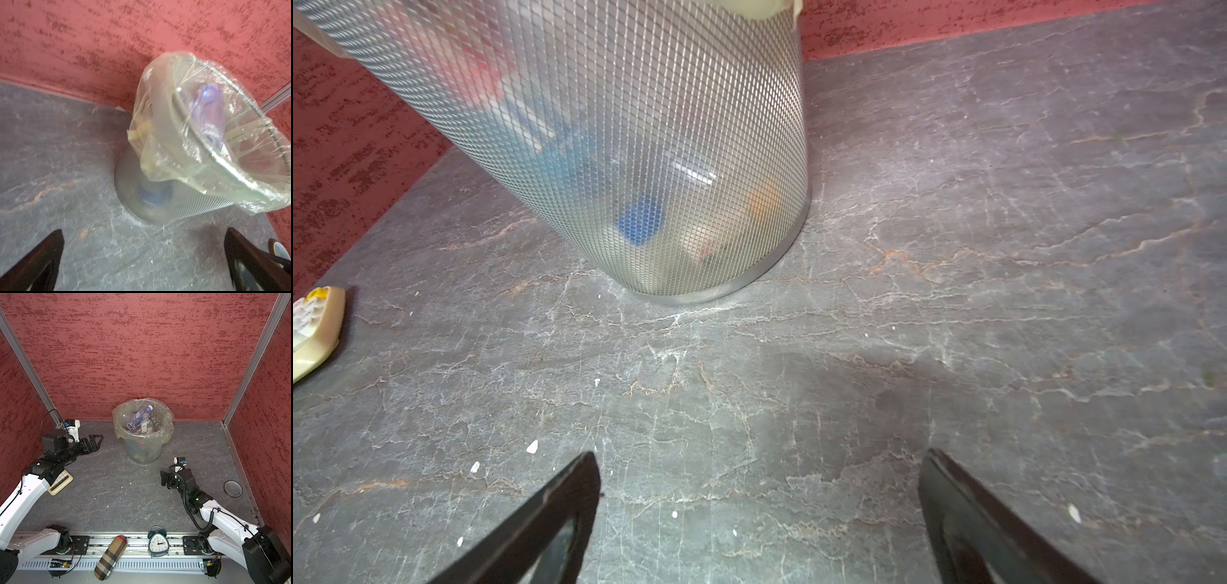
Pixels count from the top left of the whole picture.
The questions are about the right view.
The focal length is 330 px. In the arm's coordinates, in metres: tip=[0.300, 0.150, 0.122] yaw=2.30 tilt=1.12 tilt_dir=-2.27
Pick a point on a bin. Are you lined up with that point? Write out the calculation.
Bin: pixel (647, 126)
Spot straight below the gripper: (809, 503)
Error right in the image: about -0.041 m
Error up in the image: about 0.136 m
Image right, in the arm's axes = (cos(yaw), sin(yaw)) = (cos(2.30), sin(2.30)) = (-0.666, 0.746)
Image up, in the arm's axes = (-sin(yaw), cos(yaw)) = (-0.746, -0.666)
Move = error right * image right + error up * image up = -0.041 * (-0.666, 0.746) + 0.136 * (-0.746, -0.666) = (-0.074, -0.121) m
New position = tip + move = (0.300, 0.150) + (-0.074, -0.121) = (0.226, 0.029) m
Distance to move = sqrt((-0.074)^2 + (-0.121)^2) = 0.142 m
Lined up (within 0.02 m)? 0.142 >= 0.02, so no
